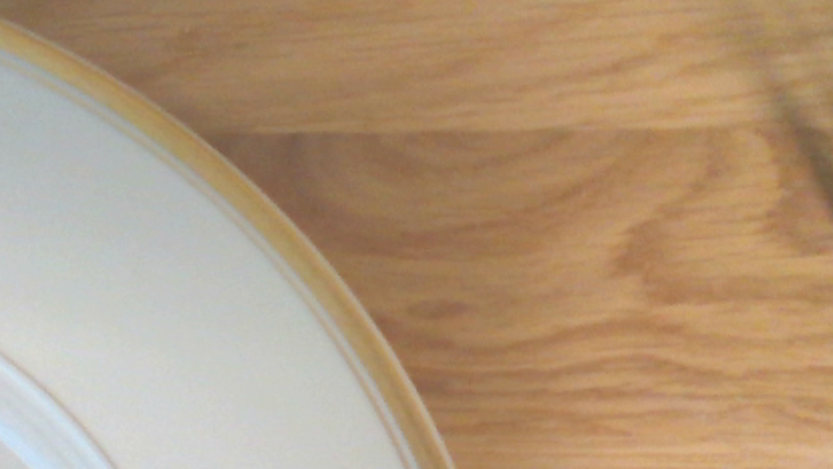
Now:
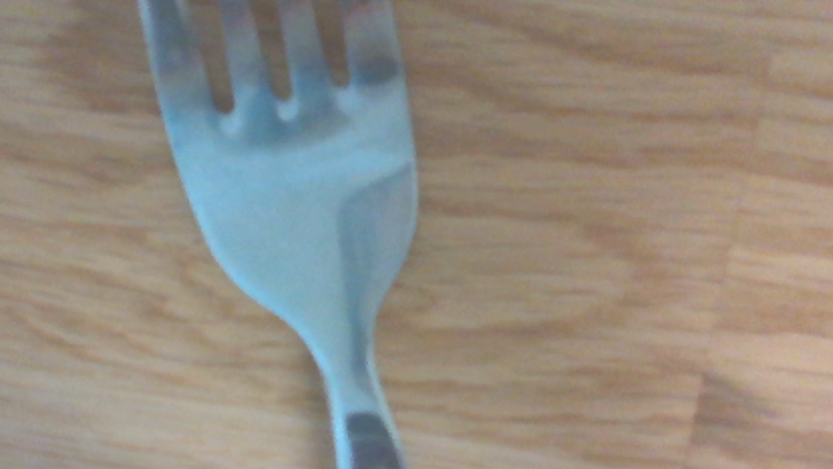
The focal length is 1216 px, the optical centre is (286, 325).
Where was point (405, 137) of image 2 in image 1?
out of view
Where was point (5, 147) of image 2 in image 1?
[747, 292]
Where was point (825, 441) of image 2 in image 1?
out of view
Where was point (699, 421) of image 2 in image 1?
out of view
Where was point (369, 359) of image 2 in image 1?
out of view
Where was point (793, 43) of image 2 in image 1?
out of view
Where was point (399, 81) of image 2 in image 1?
out of view
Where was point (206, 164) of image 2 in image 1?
out of view
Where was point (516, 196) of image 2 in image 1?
out of view
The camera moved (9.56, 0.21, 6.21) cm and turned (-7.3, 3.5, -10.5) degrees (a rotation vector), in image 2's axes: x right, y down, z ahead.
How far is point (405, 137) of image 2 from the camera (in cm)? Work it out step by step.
Match in image 1: out of view, so can't triangulate
Depth ~ 13.7 cm
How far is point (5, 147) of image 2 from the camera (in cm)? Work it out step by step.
Match in image 1: (747, 292)
Lens distortion: small
Without the rotation = (747, 292) rotated by (7.3, -3.5, 10.5) degrees = (680, 216)
Parallax in x = 680 - 5 = 675 px
Pixels from centre = 680 - 286 = 394 px
Depth = (focal length * move right - pixels from centre * move ahead) / parallax = (1216 * 9.56 - 394 * 6.21) / 675 = (11624.96 - 2446.74) / 675 = 9178.22 / 675 = 13.6 cm
